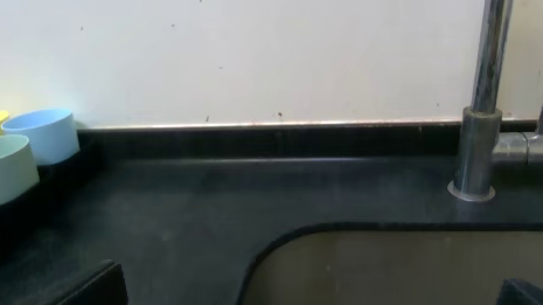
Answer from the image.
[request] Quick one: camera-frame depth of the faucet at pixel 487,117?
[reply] About 37.4 cm
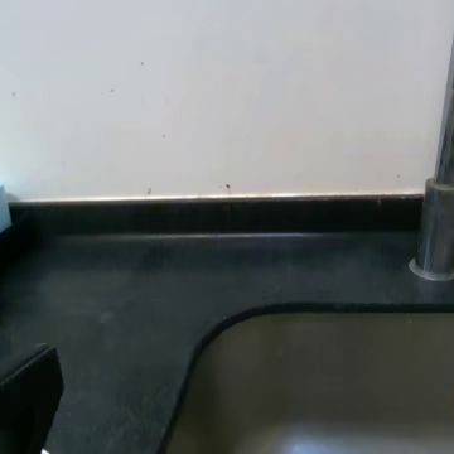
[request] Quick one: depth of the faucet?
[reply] About 37.1 cm
